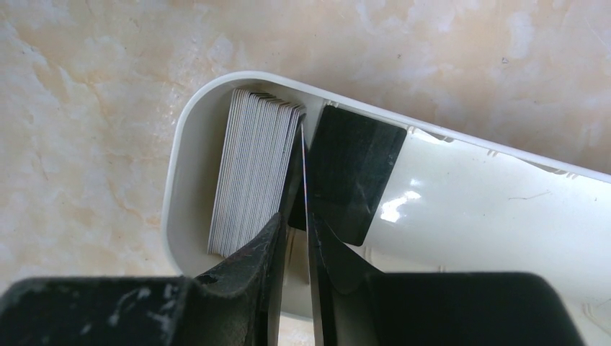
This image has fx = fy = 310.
Estimate how far from the lens the glossy white plastic tray located at 475,202 is.
(a) 0.207 m (b) 0.380 m
Answer:
(a)
Is the thin credit card located at 302,169 more in the foreground than the surface at 14,113?
(a) Yes (b) No
Answer:
(a)
What's the range from the camera to the surface at 385,211?
(a) 0.211 m (b) 0.113 m
Answer:
(a)
How far from the camera would you say the surface at 448,205 is?
(a) 0.209 m (b) 0.110 m
Answer:
(a)
Depth order question: does the surface at 359,165 come after the surface at 217,267 going away from the camera?
(a) No (b) Yes
Answer:
(b)
Which is the more faraway one, the surface at 443,53 or the surface at 453,238?
(a) the surface at 443,53 (b) the surface at 453,238
Answer:
(b)
Find the distance between the glossy white plastic tray located at 475,202 and the thin credit card located at 302,169.
(a) 0.204 m (b) 0.123 m
Answer:
(b)
